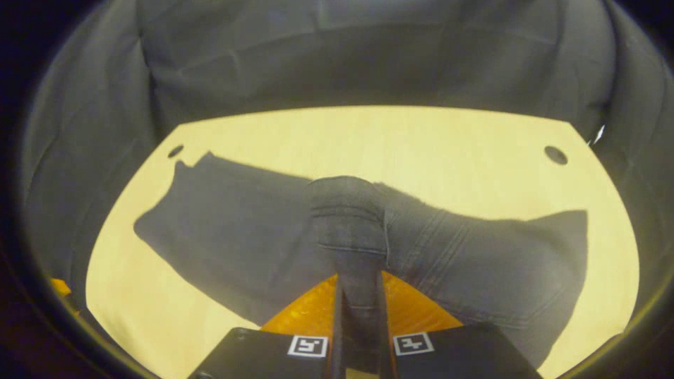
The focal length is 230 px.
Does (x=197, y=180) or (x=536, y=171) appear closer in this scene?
(x=536, y=171)

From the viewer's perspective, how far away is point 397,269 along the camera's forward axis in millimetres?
169

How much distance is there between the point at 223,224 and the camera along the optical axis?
24.2 cm

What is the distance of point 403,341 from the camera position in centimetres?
7.0

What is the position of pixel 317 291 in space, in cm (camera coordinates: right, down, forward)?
(-1.3, 7.3, 12.9)

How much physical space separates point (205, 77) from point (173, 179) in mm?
351

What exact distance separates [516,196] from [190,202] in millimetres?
413

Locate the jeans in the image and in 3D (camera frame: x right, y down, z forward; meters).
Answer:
[471,259], at (0.112, 0.069, 0.159)

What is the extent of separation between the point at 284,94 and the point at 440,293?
0.51m

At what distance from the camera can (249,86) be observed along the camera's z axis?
0.47 m

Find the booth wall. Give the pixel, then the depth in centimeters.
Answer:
(358, 47), 35.0 centimeters

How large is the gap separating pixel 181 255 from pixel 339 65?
0.46 metres

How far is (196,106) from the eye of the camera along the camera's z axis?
530mm

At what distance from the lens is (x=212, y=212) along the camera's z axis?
258mm

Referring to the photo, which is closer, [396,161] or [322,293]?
[322,293]

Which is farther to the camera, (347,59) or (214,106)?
(214,106)

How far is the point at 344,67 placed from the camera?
0.39 metres

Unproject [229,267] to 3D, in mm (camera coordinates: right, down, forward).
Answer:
(-113, 92, 205)

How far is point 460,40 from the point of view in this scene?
292 mm
